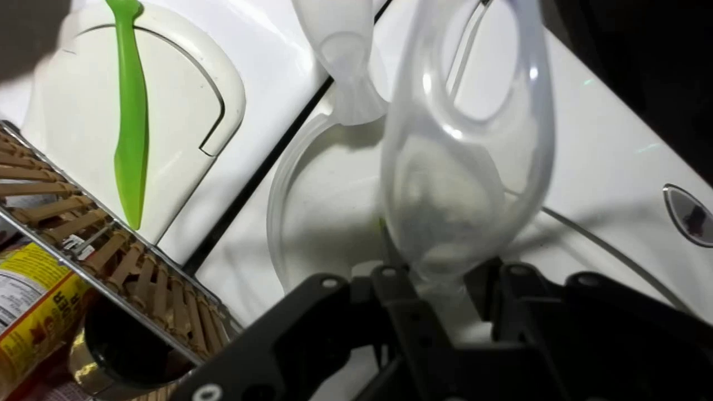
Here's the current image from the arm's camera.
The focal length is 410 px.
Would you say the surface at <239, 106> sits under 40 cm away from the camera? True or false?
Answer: true
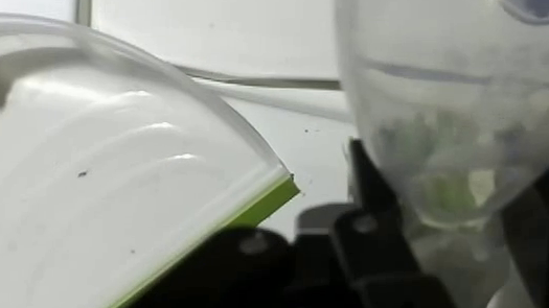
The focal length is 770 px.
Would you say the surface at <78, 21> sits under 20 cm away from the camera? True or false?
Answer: false
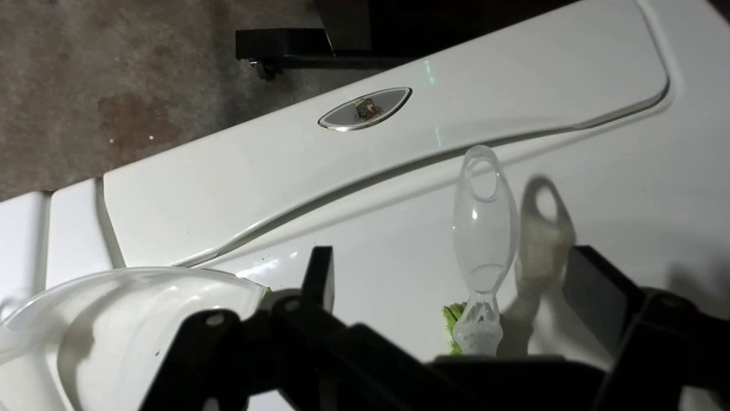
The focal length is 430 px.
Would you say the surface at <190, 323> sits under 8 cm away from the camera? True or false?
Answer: false
